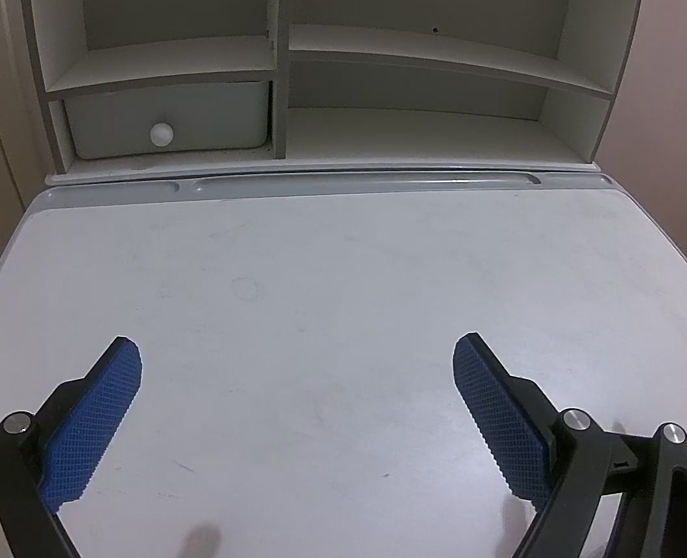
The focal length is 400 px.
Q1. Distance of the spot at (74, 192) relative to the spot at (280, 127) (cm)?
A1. ~23.2 centimeters.

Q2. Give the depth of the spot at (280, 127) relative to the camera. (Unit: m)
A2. ~0.396 meters.

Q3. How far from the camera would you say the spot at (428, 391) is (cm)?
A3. ~25.1 centimeters.

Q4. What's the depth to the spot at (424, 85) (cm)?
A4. ~53.8 centimeters.

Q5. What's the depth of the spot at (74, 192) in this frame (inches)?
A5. ~13.3 inches.

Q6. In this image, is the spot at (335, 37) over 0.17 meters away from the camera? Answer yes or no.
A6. Yes.

